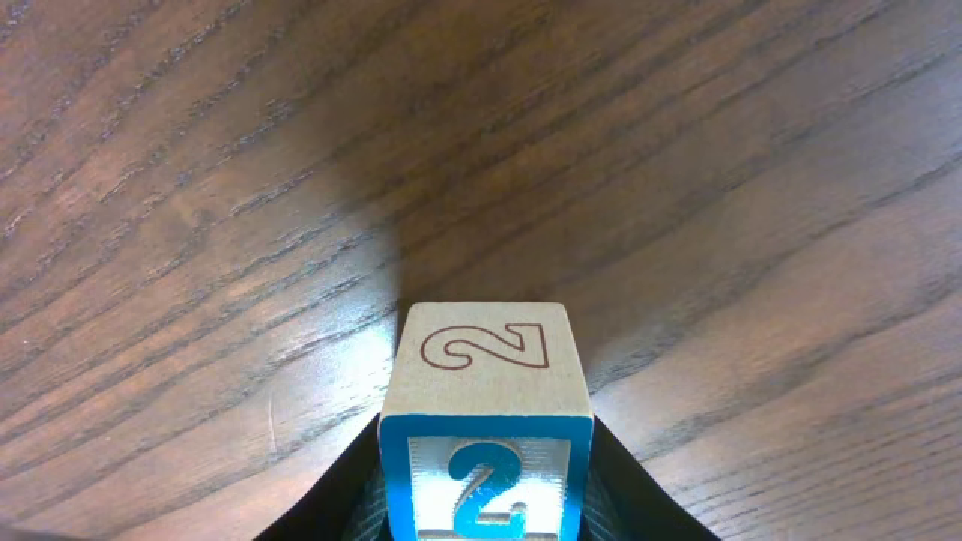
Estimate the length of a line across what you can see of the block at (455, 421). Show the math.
Physical size ≈ 2.9 cm
Edge pixels: (379, 421), (592, 421)
Size in pixels = 592 − 379 = 213 px
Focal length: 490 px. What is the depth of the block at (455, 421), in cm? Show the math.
Distance from the camera = focal length × physical size / size in pixels = 490 × 2.9 / 213 = 6.7 cm
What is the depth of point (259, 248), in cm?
8.9
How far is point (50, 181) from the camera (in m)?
0.084
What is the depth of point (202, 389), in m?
0.104
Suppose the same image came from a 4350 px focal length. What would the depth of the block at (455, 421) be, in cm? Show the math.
Distance from the camera = focal length × physical size / size in pixels = 4350 × 2.9 / 213 = 59.2 cm
